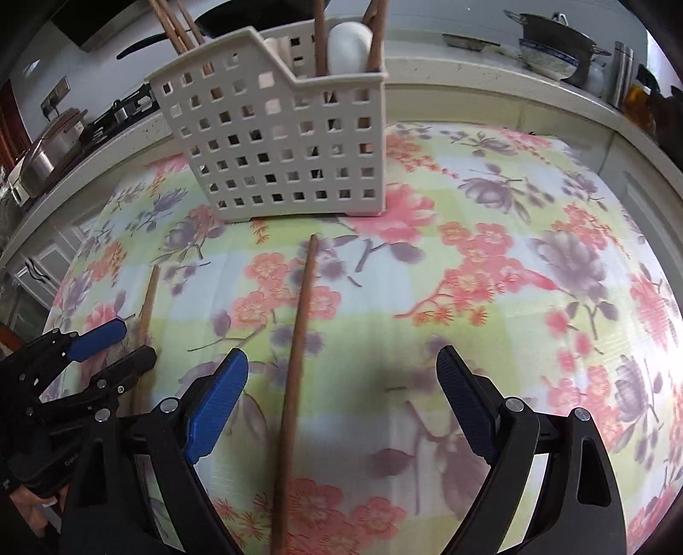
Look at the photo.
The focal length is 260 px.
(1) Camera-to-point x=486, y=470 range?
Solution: approx. 9.2 centimeters
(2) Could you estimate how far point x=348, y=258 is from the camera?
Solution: approx. 17.6 centimeters
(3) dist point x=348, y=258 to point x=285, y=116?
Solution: approx. 10.0 centimeters
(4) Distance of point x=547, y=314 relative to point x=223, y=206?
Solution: approx. 25.6 centimeters
